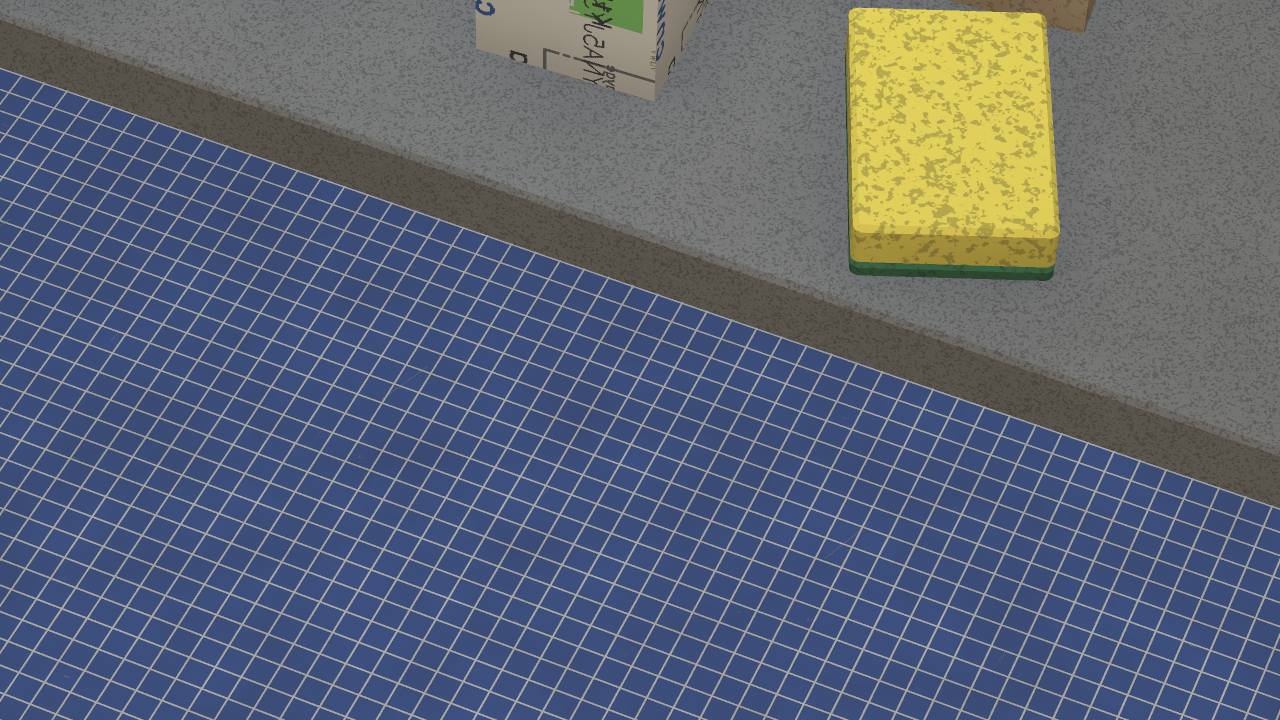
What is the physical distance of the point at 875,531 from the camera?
7.984 ft

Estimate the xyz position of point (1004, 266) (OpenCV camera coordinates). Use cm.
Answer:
(12.7, -3.3, 138.2)

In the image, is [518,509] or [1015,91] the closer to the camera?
[1015,91]

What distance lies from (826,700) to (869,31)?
0.98 metres

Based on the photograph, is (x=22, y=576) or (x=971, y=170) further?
(x=22, y=576)

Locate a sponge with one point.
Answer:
[950, 145]

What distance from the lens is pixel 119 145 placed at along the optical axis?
2629 mm

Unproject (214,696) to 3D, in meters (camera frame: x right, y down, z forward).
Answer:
(-0.251, 0.198, 2.342)

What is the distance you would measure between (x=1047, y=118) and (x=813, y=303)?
0.11m

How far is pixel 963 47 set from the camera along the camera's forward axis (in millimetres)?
1424

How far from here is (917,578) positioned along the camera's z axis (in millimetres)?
2411

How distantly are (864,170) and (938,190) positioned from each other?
0.088ft

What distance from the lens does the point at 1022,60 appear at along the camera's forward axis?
4.660 feet

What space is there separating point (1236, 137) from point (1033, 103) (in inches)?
3.19

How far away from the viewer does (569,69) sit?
144.1cm

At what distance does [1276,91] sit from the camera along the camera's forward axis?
4.752ft

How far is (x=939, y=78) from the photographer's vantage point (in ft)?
4.64
